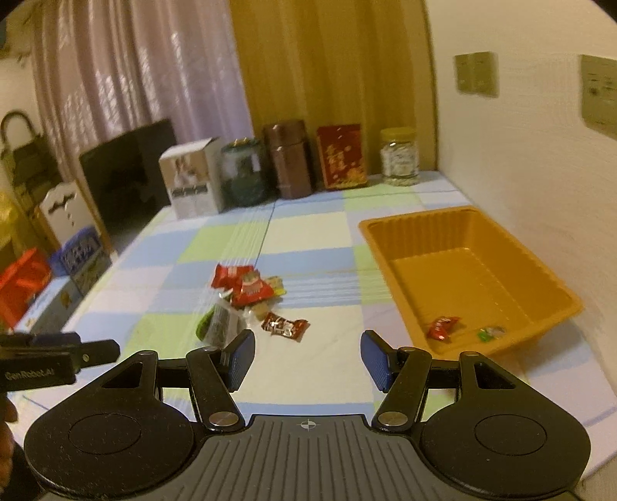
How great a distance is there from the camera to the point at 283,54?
1.932 feet

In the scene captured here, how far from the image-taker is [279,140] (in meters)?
0.640

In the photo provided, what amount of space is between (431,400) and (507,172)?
1.358 ft

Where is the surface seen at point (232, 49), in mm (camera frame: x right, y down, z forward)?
(-384, -1164, 1183)

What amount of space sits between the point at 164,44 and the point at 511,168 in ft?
5.874

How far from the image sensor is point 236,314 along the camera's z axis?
1.235 feet

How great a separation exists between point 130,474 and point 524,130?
0.534 metres

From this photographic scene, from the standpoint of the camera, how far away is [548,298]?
25.6cm

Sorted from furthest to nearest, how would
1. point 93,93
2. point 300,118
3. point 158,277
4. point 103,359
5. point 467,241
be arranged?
point 93,93, point 300,118, point 158,277, point 467,241, point 103,359

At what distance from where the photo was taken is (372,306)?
372mm

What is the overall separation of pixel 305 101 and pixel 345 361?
2.108 feet

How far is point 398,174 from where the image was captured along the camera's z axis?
0.664 m

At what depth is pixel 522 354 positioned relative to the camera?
9.95 inches

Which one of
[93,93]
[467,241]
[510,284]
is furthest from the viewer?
[93,93]

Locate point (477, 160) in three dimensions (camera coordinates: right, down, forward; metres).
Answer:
(0.366, -0.229, 0.507)

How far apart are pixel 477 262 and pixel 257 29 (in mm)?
731

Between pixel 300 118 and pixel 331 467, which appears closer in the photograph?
pixel 331 467

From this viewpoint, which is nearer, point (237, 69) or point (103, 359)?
point (103, 359)

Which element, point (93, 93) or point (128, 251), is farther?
point (93, 93)

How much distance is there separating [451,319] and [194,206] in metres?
0.648

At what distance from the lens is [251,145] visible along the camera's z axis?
0.657 metres

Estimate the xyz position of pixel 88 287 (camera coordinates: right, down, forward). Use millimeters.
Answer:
(-788, 71, 837)

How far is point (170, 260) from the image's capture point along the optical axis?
56.5 centimetres
